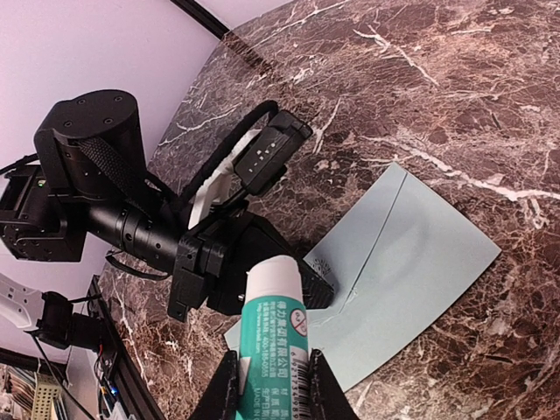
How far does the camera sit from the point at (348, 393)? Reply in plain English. The point at (348, 393) has a depth from the camera of 7 inches.
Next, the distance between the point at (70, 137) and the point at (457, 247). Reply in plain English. The actual distance between the point at (70, 137) and the point at (457, 247) is close to 10 inches.
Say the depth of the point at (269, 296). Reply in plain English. The photo places the point at (269, 296) at a depth of 4 inches.
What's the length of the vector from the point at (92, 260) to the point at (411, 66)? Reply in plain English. A string stretched from the point at (92, 260) to the point at (411, 66) would measure 29 inches.
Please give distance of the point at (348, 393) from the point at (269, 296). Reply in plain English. Measured point to point, the point at (348, 393) and the point at (269, 296) are 5 inches apart.
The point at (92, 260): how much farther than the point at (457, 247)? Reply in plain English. Seen from the camera, the point at (92, 260) lies further off than the point at (457, 247) by about 18 inches.
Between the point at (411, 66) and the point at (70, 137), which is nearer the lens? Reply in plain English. In this photo, of the point at (70, 137) and the point at (411, 66), the one closer to the camera is the point at (70, 137).
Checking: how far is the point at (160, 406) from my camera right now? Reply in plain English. Measured from the camera, the point at (160, 406) is 12 inches away.
